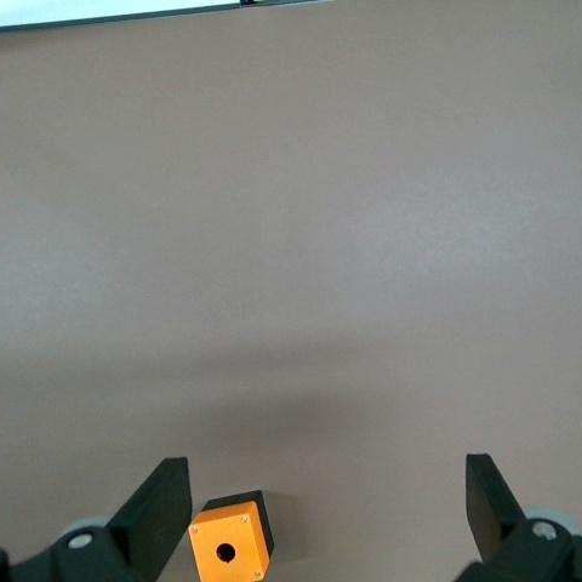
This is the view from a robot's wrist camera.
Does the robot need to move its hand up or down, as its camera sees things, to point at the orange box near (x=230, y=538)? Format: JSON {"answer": "down"}
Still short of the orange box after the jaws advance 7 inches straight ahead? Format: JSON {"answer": true}
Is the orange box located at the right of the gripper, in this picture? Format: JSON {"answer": false}
